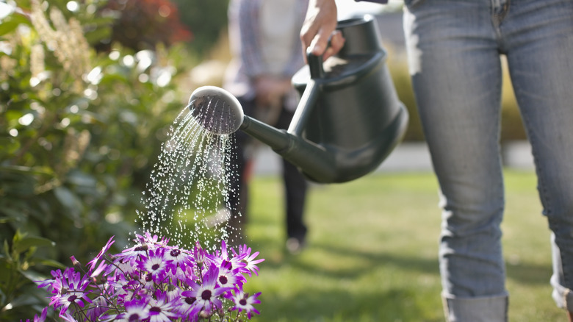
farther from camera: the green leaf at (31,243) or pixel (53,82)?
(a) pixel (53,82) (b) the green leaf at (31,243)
(a)
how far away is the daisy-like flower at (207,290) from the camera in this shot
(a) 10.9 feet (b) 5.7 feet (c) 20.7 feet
(b)
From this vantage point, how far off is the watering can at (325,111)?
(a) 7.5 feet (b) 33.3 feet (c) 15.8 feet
(a)
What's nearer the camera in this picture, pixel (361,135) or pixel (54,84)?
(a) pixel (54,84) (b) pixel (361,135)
(b)
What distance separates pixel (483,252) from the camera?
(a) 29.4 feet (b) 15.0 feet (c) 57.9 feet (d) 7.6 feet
(d)
